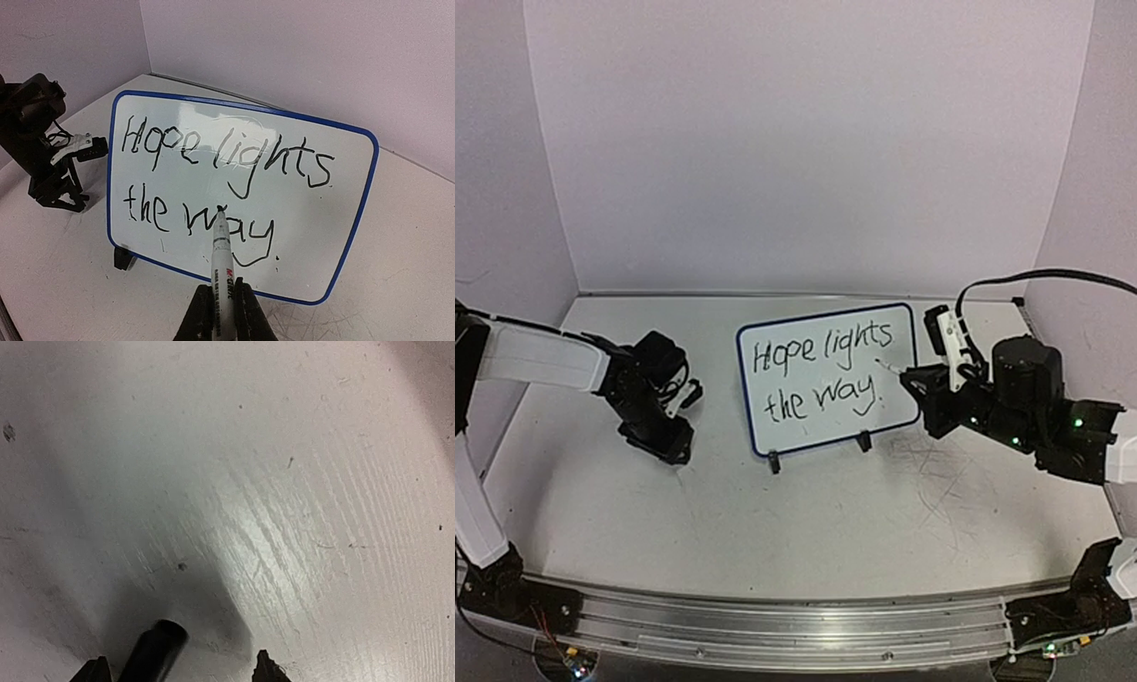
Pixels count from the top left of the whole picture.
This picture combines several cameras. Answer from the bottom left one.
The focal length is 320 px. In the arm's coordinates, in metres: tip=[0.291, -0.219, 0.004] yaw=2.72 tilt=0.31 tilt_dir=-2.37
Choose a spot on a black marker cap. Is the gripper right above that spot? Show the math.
Black marker cap: at (148, 675)
Spot straight below the gripper: (184, 668)
Gap right in the image ≈ -0.012 m
Gap up in the image ≈ 0.002 m
Image right, in the arm's axes = (cos(yaw), sin(yaw)) = (cos(2.72), sin(2.72)) = (-0.912, 0.409)
Image up, in the arm's axes = (-sin(yaw), cos(yaw)) = (-0.409, -0.912)
Move = gap right * image right + gap up * image up = -0.012 * (-0.912, 0.409) + 0.002 * (-0.409, -0.912) = (0.010, -0.007) m
Target = tip + move = (0.291, -0.219) + (0.010, -0.007) = (0.301, -0.226) m
Length of the move = sqrt(0.010^2 + (-0.007)^2) = 0.012 m
Lined up (within 0.02 m)? 0.012 < 0.02, so yes
